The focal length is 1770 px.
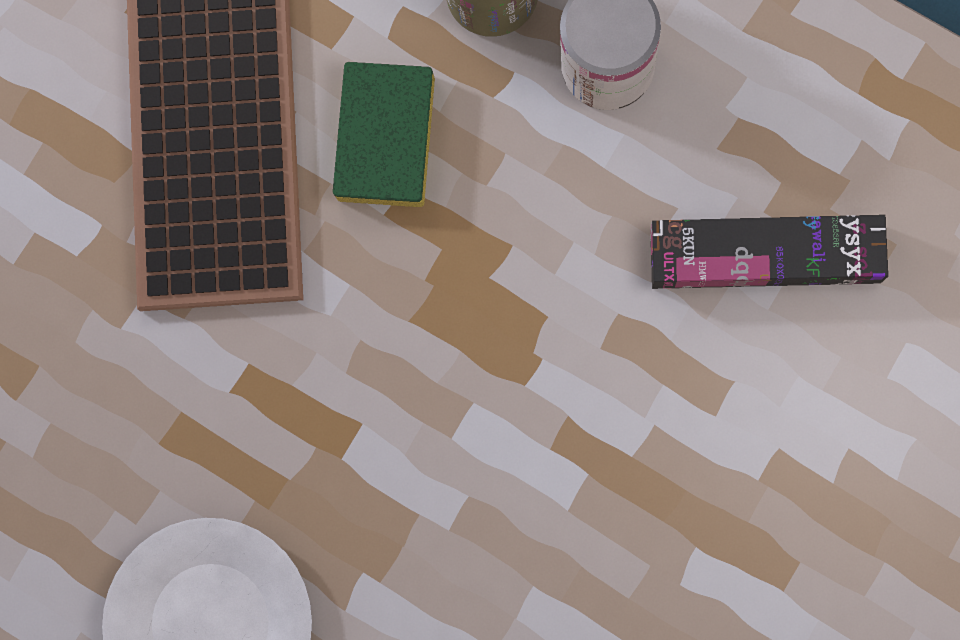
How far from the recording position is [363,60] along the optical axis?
1.418m

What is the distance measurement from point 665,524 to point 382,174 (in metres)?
0.348

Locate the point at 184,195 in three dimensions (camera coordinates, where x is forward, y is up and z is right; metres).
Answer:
(1.394, 0.098, -0.233)

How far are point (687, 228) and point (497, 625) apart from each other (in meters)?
0.336

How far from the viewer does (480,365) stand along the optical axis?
1.380 m

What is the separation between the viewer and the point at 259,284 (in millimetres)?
1381

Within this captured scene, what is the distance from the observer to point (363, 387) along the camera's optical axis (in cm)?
138.3

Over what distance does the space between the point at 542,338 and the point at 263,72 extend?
306 mm

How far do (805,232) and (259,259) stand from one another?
422mm

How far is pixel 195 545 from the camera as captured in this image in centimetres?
136.3

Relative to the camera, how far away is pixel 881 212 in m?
1.379

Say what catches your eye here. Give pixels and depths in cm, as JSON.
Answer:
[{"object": "box", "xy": [769, 251], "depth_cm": 134.3}, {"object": "can", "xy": [609, 50], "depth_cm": 129.5}]

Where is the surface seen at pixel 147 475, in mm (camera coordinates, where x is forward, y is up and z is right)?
(1383, -122, -260)

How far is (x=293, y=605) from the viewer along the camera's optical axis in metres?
1.350

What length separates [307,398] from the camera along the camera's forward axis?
4.541ft
